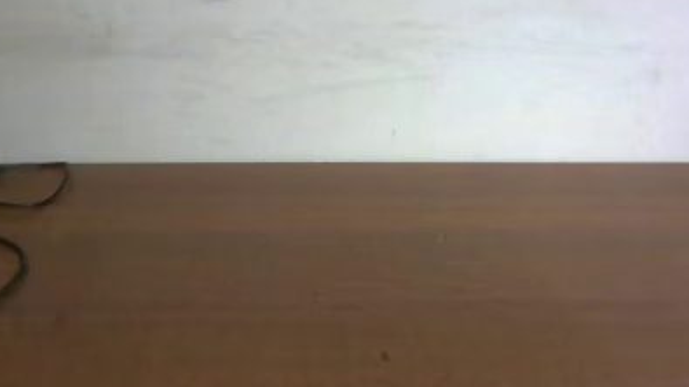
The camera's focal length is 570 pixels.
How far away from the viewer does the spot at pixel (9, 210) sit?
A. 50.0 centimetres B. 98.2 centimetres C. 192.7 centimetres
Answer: A
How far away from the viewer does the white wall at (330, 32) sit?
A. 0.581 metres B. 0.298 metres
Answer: A
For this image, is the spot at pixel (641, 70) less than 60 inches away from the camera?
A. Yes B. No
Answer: A
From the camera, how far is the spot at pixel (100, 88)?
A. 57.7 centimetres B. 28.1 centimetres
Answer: A
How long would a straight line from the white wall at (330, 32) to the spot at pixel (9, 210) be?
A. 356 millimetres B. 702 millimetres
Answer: A
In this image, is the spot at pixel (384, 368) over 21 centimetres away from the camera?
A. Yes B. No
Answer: A
